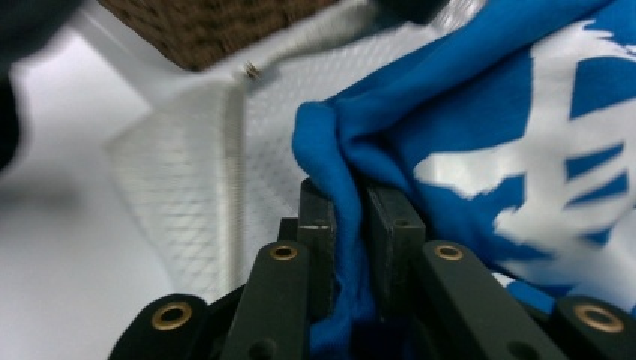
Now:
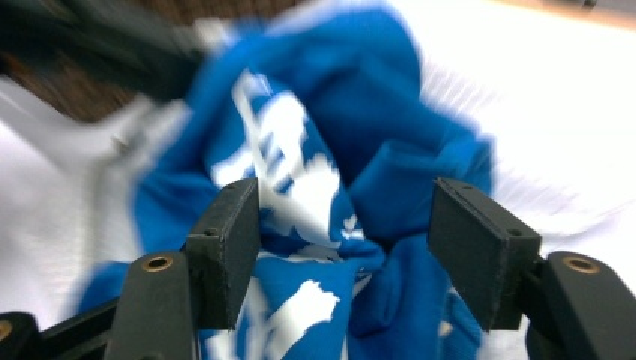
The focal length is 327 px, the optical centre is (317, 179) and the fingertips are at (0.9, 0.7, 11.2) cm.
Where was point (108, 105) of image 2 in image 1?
[214, 53]
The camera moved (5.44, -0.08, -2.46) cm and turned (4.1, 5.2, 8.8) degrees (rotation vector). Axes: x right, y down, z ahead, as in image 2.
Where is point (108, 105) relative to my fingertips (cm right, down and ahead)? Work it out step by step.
Same point in image 1: (214, 53)
Lens distortion: small
With the camera's turn undone = (214, 53) rotated by (-4.1, -5.2, -8.8) degrees = (166, 95)
Shift in x = 166 − 108 = 58 px
Pixels from centre = 166 − 317 = -151 px
Depth = (focal length × move right − pixels from centre × move ahead) / shift = (327 × 5.44 − (-151) × (-2.46)) / 58 = (1778.88 − 371.46) / 58 = 1407.42 / 58 = 24.3 cm
Right of the camera ≈ -15.7 cm
Down from the camera ≈ -5.5 cm
From the fingertips = (right, down, depth) − fingertips = (-15.7, -5.5, 24.3) − (0.9, 0.7, 11.2) = (-16.6, -6.2, 13.1) cm
Would the fingertips close on that exact spot? no
